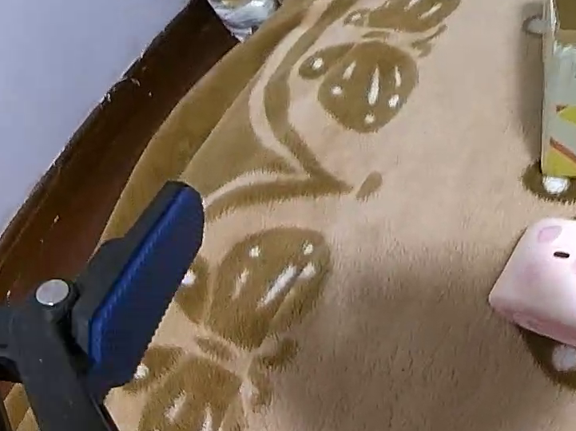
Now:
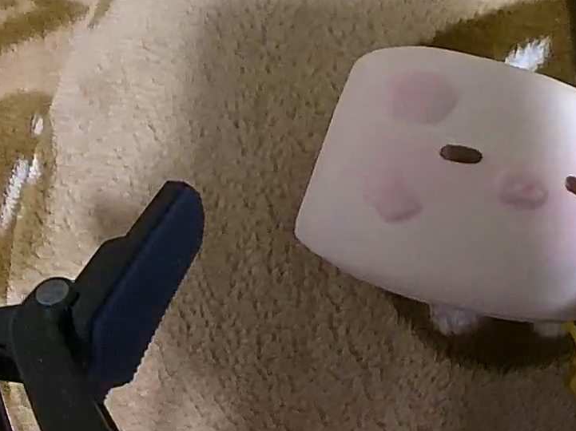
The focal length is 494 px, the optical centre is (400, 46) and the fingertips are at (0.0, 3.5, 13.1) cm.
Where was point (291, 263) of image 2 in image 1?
[480, 329]
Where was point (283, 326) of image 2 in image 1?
[468, 364]
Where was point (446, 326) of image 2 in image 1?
[560, 365]
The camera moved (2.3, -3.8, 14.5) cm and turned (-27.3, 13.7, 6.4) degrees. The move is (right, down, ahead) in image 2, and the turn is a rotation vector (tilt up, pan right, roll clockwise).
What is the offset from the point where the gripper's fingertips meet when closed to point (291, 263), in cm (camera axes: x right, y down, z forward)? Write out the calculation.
Match in image 1: (480, 329)
Lens distortion: too large to triangulate
Depth by eye ≈ 13.3 cm
Right of the camera ≈ -3.2 cm
Down from the camera ≈ 6.4 cm
From the fingertips = (right, down, depth) - fingertips = (-3.2, 6.4, 13.3) - (0.0, 3.5, 13.1) = (-3.2, 2.9, 0.2) cm
If I closed now, would that point be between the fingertips? no
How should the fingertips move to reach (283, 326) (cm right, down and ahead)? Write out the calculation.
Match in image 1: (468, 364)
Lens distortion: too large to triangulate
Depth by eye ≈ 12.6 cm
Right of the camera ≈ -3.5 cm
Down from the camera ≈ 8.3 cm
From the fingertips = (right, down, depth) - fingertips = (-3.5, 8.3, 12.6) - (0.0, 3.5, 13.1) = (-3.5, 4.8, -0.5) cm
If I closed now, would that point be between the fingertips? no
